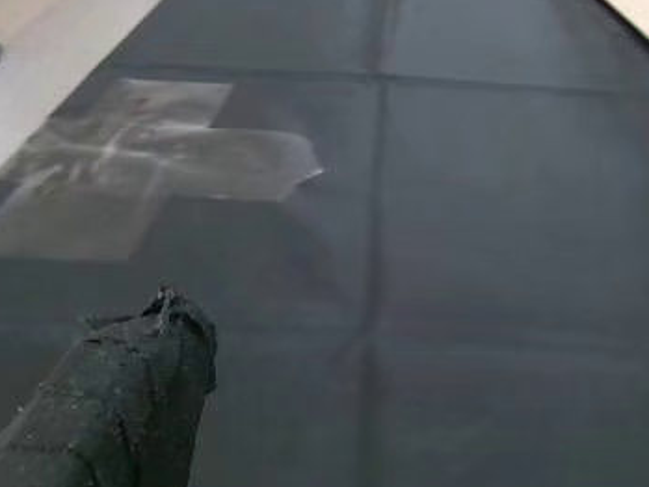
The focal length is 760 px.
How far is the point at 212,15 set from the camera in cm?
50.7

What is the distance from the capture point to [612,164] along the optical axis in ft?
1.155

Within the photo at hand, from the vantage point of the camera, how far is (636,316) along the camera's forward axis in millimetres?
263

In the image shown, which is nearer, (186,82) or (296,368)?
(296,368)

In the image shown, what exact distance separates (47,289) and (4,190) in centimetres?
7.4

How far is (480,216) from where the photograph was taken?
317 millimetres

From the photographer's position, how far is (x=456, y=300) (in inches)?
10.72

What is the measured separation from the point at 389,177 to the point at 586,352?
0.425 feet

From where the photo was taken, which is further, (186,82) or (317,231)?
(186,82)

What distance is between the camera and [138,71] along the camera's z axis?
0.434 m

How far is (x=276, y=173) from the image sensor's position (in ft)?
1.131

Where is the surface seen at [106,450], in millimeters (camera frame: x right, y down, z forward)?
(-20, 19, 71)

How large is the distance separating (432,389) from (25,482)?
18.4 centimetres

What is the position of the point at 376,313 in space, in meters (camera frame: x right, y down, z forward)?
(0.019, 0.025, 0.267)

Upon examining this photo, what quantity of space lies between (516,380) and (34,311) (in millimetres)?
165

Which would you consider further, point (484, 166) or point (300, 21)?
point (300, 21)

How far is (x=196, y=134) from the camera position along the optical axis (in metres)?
0.373

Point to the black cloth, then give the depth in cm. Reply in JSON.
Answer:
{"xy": [415, 173], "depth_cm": 34.5}
